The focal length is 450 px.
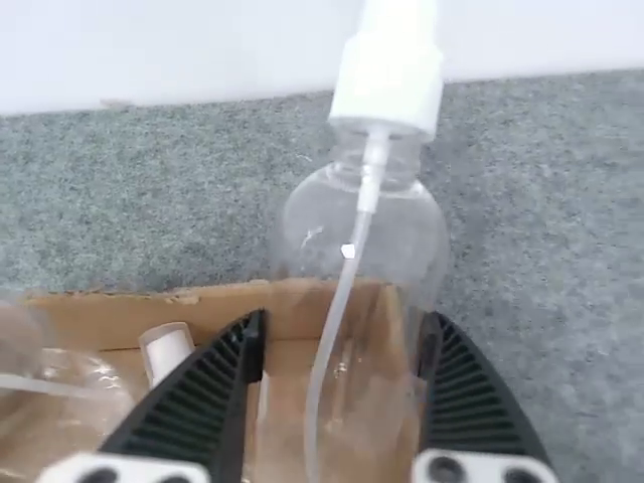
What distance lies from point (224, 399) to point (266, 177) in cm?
21.5

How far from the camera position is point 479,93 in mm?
315

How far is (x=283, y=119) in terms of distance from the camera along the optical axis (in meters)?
0.318

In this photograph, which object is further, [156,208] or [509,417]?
[156,208]

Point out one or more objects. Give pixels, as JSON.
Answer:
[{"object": "clear upright bottle", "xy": [362, 243]}]

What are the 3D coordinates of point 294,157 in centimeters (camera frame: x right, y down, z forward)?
(-2.4, -5.7, 30.3)

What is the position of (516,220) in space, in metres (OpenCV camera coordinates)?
(0.110, -0.013, 0.268)

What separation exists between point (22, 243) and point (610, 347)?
0.348 meters

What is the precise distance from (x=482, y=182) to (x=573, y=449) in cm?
15.2

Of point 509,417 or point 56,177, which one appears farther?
point 56,177

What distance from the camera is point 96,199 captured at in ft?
0.975

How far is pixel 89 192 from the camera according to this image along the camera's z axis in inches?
11.78

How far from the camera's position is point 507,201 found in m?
0.274

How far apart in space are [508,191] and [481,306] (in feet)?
0.260

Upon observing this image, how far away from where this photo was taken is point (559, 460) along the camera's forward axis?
20.4 cm

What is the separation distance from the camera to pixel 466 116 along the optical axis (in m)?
0.307

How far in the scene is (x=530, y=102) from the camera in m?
0.312

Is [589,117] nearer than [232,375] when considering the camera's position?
No
